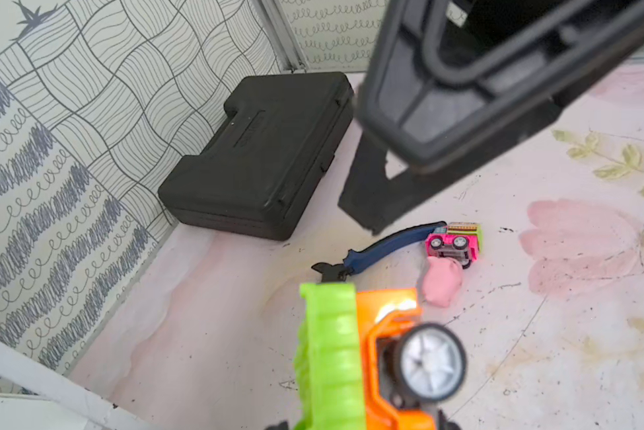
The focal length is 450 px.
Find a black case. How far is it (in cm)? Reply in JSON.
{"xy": [243, 188], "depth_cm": 51.1}
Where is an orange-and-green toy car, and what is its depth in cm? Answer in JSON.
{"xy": [379, 362], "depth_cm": 8.6}
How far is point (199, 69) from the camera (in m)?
0.670
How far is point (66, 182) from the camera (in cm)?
51.6
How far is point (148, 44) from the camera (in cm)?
59.4
